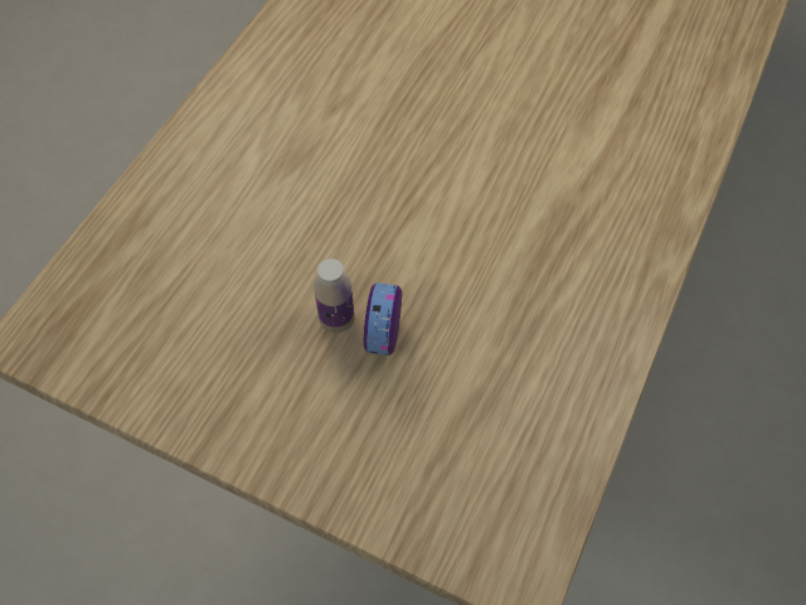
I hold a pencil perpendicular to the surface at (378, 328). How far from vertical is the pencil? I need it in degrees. 45
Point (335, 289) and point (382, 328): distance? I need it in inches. 2.8
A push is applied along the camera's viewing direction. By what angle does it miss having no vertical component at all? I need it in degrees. 59
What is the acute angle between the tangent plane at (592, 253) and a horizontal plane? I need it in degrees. 0
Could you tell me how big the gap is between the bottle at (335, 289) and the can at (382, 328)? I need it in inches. 0.9
